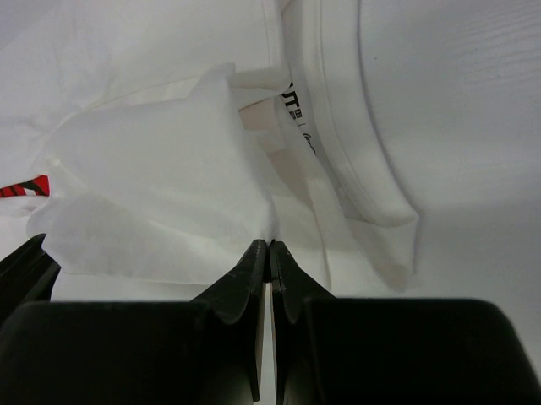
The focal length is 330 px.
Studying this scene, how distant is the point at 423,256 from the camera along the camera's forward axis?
0.197 meters

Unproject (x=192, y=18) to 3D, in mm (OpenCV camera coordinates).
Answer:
(-46, -112, 202)

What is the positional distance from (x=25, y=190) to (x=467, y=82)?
0.403 m

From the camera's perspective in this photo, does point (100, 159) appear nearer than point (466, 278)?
No

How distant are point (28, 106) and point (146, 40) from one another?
0.511 ft

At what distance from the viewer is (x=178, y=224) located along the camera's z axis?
0.719 feet

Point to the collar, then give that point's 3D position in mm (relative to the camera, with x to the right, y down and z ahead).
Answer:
(338, 126), at (41, -42, 190)

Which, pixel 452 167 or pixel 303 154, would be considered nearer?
pixel 452 167

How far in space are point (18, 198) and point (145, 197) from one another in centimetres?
22.7

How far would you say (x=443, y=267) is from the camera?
0.637ft

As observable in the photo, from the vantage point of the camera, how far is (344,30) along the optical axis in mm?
172

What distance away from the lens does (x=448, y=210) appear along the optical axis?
0.182 metres

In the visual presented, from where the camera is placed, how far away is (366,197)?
0.197m

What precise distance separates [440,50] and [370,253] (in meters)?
0.118

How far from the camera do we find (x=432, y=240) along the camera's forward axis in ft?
0.628

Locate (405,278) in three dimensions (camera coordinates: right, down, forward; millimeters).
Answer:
(86, 48, 206)

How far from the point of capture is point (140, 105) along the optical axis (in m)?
0.222

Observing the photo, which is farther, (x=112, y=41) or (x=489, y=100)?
(x=112, y=41)
